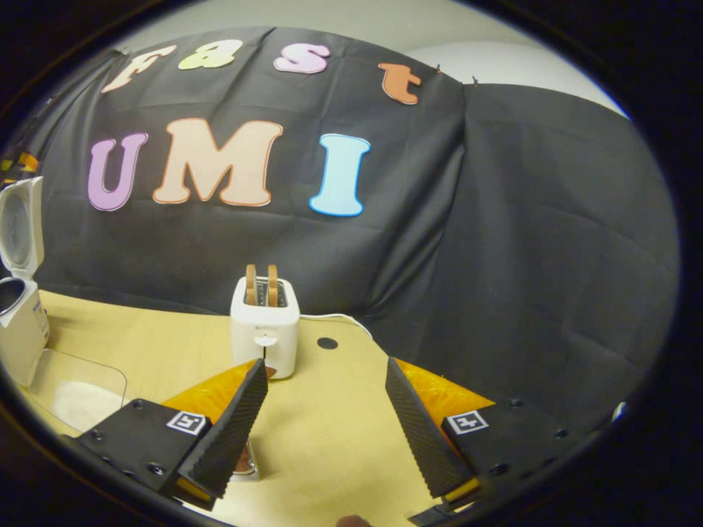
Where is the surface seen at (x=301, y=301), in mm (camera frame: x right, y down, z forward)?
(-159, 137, 731)

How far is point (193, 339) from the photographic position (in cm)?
43.8

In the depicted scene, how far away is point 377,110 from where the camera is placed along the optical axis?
0.697 m

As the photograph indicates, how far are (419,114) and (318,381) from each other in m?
1.067

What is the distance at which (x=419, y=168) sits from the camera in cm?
75.1

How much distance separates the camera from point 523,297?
53.5 cm

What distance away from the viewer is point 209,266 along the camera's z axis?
2.068 ft

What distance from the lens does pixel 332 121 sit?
0.655 metres

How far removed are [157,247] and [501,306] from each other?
1065 mm

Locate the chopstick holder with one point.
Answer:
(251,471)

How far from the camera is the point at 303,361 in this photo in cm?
47.7

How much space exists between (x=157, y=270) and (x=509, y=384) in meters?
1.166

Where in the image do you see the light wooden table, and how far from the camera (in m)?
[154, 344], 0.365 m

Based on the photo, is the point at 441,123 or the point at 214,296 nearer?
the point at 214,296

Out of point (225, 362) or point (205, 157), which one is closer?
point (225, 362)

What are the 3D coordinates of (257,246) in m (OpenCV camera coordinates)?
(-0.283, -0.061, 0.672)

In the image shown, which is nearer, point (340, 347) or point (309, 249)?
point (340, 347)

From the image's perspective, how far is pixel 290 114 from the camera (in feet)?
1.956

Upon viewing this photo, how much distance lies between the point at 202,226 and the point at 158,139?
1.244 ft
